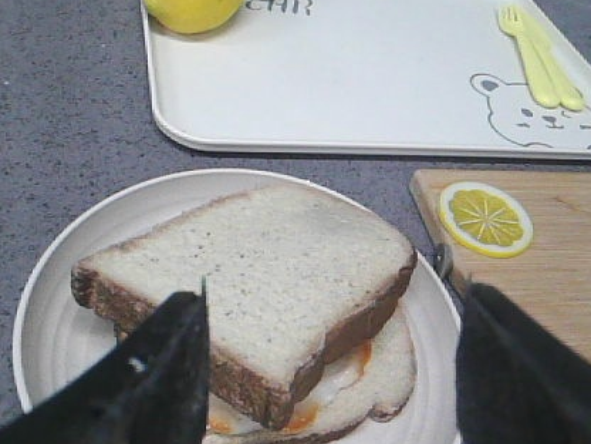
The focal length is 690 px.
- Which of these two is further from the camera: the point at <492, 370>, the point at <394, 147>?
= point at <394, 147>
- Give me the range from the camera to the point at <500, 315>. Measure in centimetres. Digits only.
= 10.0
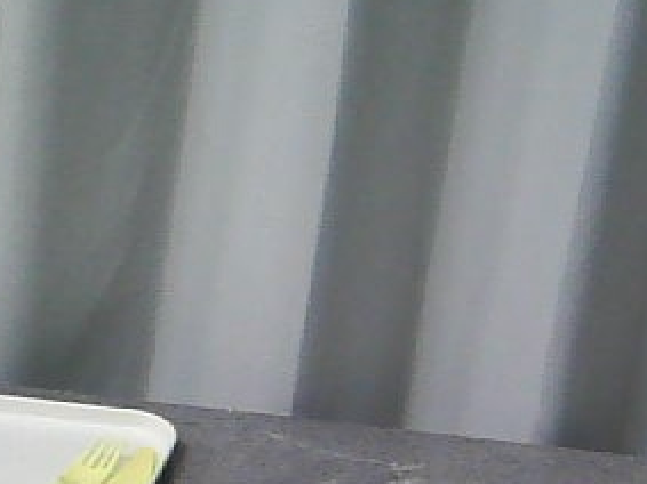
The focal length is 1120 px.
- Give me the range from the camera to the point at <595, 188>. Measure in centimetres. Digits only.
= 70.5
